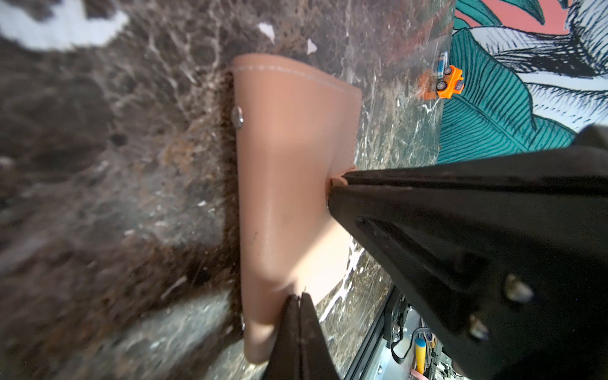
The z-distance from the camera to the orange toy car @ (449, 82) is 350mm.
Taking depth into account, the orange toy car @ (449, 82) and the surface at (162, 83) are 428mm apart.
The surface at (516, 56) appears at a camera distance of 422mm.
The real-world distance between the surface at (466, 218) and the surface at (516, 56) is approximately 585mm.
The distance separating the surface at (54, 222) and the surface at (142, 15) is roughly 49mm.
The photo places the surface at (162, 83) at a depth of 58mm.
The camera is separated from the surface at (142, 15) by 53mm.
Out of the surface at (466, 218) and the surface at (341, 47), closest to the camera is the surface at (466, 218).
